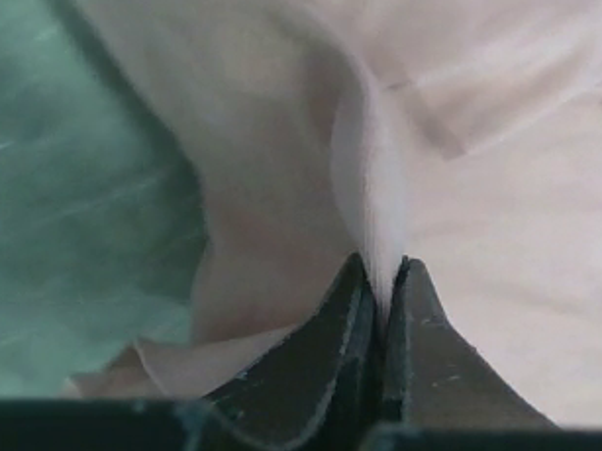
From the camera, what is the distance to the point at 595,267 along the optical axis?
38.3cm

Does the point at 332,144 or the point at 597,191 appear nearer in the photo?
the point at 332,144

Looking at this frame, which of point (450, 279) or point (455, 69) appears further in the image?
point (450, 279)

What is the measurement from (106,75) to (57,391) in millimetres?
109

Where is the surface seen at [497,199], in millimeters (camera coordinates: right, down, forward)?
(85, -11, 327)

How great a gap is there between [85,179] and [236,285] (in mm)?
55

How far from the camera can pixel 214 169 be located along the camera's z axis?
0.772 feet

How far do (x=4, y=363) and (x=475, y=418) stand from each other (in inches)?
9.78

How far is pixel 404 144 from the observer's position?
0.954ft

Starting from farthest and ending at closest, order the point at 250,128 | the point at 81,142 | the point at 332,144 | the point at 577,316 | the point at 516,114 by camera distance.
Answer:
the point at 577,316 → the point at 516,114 → the point at 81,142 → the point at 250,128 → the point at 332,144

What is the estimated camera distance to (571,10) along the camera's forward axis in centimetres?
29.8

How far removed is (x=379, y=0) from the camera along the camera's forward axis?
0.258m

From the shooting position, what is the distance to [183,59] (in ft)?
0.680

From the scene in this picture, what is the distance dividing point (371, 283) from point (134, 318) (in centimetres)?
16.1

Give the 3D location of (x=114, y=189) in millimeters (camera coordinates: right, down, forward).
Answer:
(-56, -12, 248)

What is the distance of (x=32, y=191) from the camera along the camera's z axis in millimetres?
237

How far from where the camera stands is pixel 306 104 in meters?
0.189

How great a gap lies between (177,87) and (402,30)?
0.091m

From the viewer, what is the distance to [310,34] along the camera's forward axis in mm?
183

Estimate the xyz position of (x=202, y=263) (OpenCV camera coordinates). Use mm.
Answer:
(-32, 13, 268)

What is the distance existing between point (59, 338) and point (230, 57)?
0.119 meters

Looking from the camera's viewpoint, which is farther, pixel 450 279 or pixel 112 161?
pixel 450 279

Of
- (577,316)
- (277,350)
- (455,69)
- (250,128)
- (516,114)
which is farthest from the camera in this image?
(577,316)
